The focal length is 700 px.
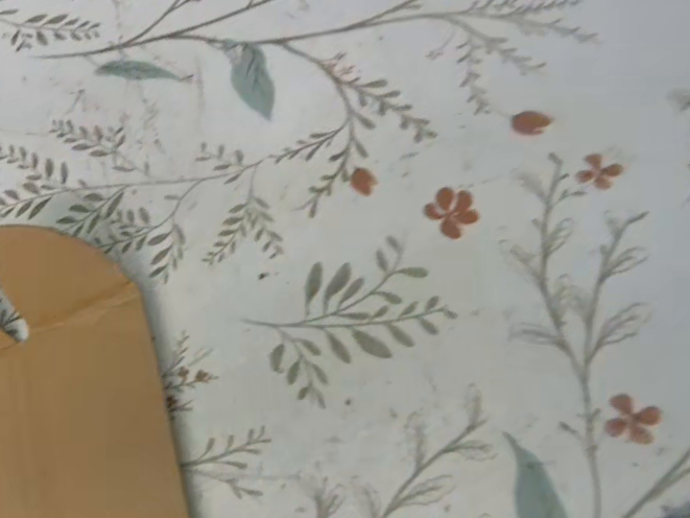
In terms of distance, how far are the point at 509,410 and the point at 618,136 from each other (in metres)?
0.094

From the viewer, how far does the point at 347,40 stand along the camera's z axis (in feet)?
0.945

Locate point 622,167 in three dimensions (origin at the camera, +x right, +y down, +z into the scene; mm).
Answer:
(83, -26, 266)

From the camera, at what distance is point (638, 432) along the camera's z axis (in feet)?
0.771

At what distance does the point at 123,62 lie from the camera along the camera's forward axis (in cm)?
28.9

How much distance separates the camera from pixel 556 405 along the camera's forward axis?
23.8cm

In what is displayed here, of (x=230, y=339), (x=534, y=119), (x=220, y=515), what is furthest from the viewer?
(x=534, y=119)

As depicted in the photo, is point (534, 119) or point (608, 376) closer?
point (608, 376)

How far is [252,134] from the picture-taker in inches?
10.82

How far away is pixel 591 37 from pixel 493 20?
0.105 feet

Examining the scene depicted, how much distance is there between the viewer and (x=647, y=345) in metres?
0.245

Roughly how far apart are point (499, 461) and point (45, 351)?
6.20 inches

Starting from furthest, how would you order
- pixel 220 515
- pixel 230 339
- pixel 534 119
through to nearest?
pixel 534 119, pixel 230 339, pixel 220 515

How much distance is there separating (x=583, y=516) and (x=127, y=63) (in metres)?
0.224

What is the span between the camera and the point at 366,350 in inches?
9.61

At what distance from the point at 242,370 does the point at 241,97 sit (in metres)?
0.103

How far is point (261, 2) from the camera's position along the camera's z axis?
11.65 inches

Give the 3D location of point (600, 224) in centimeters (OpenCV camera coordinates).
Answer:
(7.6, -0.9, 25.9)

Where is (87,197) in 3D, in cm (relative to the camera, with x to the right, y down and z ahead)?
(-10.2, -2.4, 26.7)

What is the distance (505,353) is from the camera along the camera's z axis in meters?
0.244

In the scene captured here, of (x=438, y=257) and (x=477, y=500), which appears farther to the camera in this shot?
(x=438, y=257)

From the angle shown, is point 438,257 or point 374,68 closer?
point 438,257

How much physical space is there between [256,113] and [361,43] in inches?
1.82
